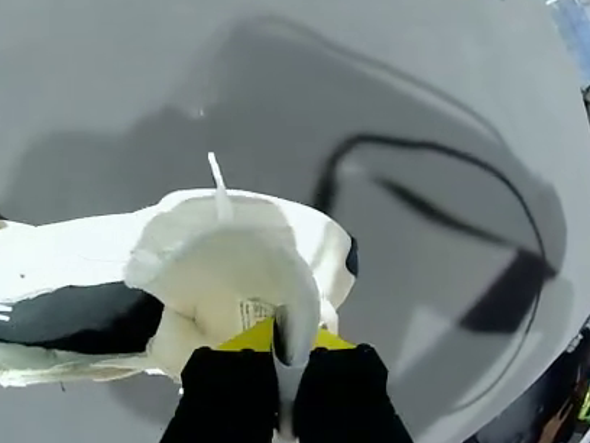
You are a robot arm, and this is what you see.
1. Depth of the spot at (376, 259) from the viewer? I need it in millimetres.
That's 229 millimetres.
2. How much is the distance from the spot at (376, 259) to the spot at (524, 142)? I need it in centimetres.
It's about 25.7 centimetres.
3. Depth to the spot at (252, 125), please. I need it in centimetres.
It's about 20.3 centimetres away.
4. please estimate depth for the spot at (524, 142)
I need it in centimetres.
I'd estimate 28.9 centimetres.
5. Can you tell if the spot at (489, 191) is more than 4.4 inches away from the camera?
yes
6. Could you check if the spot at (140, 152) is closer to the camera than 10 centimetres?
no
